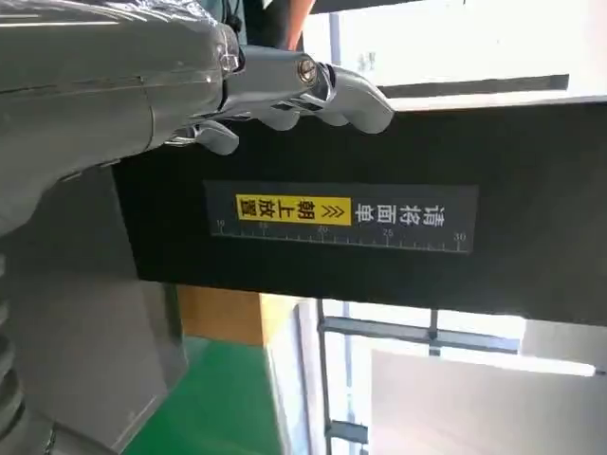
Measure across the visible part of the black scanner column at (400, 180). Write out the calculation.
Real size ≈ 12.3 cm
Edge pixels: (400, 113), (400, 303)
Size in the image = 303 − 113 = 190 px
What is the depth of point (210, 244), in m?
0.312
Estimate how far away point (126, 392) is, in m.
0.342
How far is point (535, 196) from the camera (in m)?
0.221
